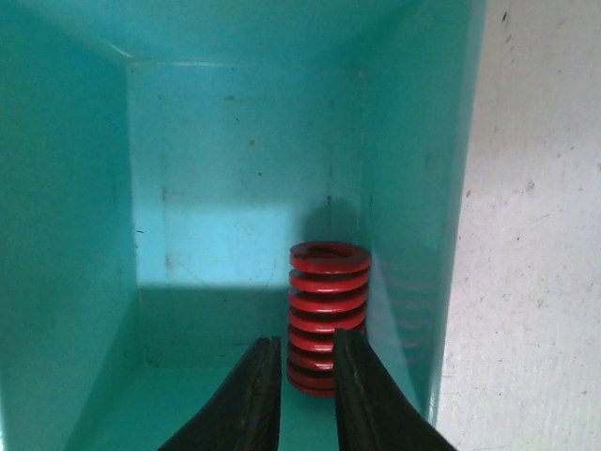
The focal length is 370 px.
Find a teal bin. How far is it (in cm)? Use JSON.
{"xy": [186, 138], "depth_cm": 14.1}
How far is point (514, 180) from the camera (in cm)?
15.4
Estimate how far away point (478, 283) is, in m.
0.16
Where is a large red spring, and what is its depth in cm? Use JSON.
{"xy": [331, 272], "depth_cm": 12.1}
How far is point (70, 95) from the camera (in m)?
0.10
